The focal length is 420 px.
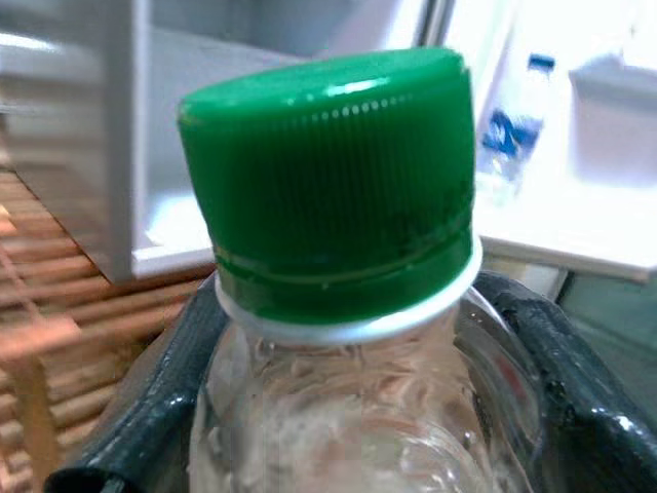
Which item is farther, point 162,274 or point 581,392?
point 162,274

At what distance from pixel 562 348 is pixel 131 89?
13.31 inches

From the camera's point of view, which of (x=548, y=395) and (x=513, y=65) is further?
(x=513, y=65)

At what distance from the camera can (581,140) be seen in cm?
56.2

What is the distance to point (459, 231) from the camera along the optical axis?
0.210ft

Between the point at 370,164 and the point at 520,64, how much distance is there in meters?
0.573

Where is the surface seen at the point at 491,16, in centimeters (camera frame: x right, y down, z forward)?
(19.8, -27.5, 50.5)

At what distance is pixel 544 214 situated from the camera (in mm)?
589

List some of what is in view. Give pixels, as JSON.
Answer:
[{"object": "clear bottle", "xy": [349, 412]}]

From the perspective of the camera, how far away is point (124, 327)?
0.356m

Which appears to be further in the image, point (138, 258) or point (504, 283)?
point (138, 258)

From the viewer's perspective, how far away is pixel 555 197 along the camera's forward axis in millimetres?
585

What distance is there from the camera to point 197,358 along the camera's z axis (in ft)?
0.212

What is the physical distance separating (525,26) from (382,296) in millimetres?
589

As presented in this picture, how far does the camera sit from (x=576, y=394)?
0.191ft

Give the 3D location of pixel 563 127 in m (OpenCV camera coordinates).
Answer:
(0.316, -0.155, 0.559)

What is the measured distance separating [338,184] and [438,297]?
2.3 centimetres

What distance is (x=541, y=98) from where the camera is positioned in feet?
1.798
